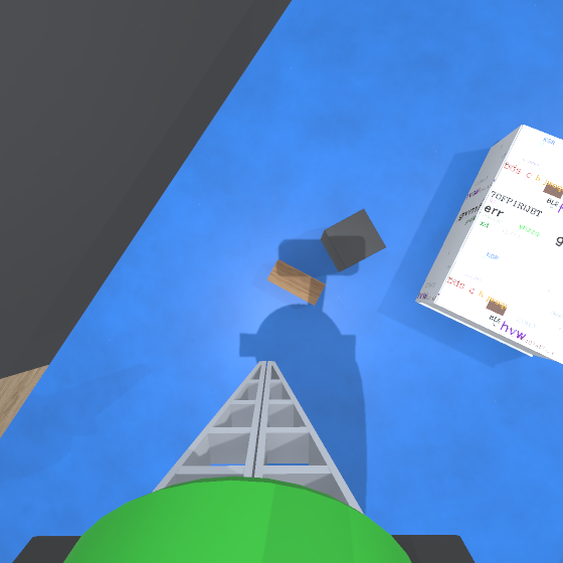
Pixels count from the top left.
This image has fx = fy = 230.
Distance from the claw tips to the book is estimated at 23.9 cm.
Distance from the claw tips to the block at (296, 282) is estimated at 11.4 cm.
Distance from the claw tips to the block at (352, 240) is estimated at 13.8 cm.
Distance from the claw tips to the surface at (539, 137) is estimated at 31.5 cm.
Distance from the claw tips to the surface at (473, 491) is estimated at 27.5 cm.
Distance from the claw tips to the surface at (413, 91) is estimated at 32.7 cm.
